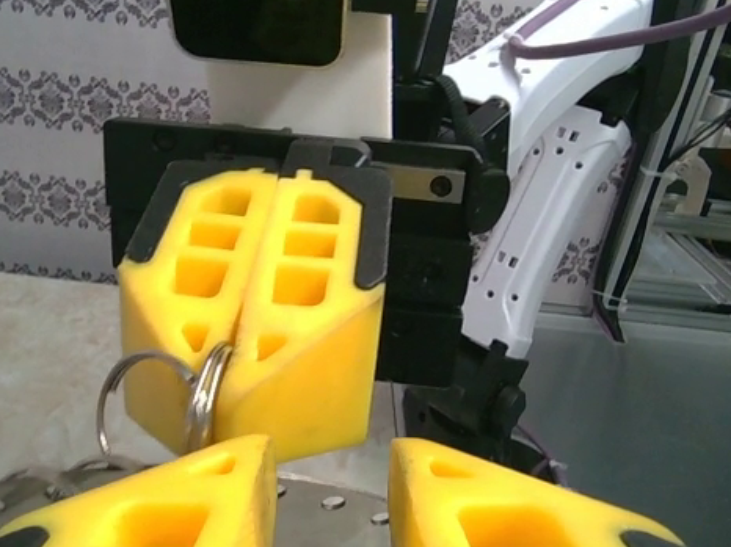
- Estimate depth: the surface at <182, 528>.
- Its depth is about 2.9in.
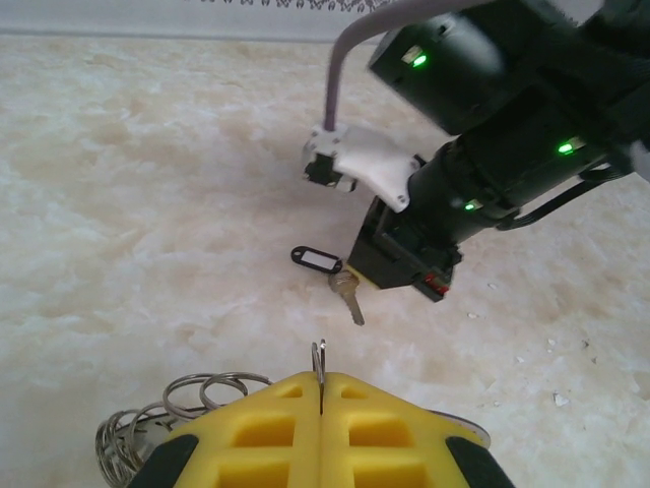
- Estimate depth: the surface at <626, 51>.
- Its depth is about 6.2in.
